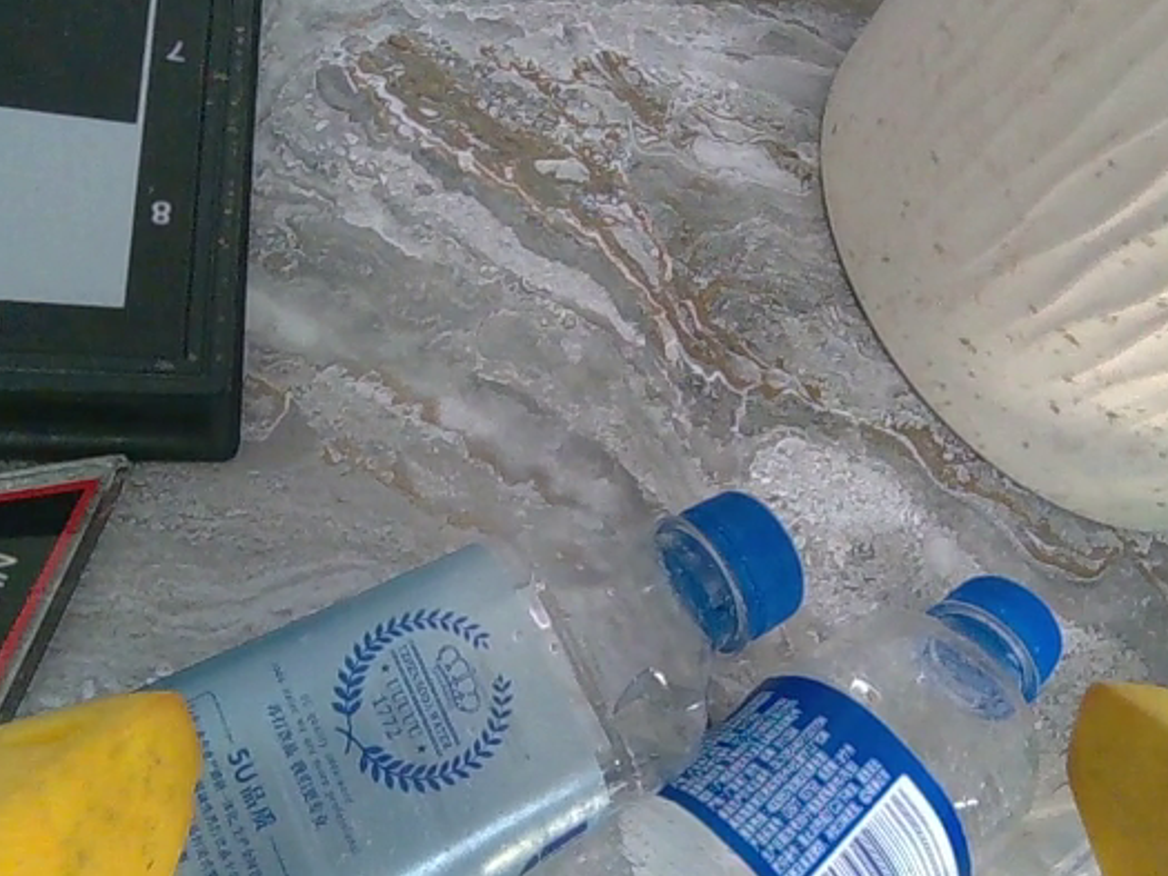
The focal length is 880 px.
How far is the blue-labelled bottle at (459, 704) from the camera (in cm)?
14.5
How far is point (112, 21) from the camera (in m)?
0.18
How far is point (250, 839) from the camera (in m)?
0.13
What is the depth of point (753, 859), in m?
0.15
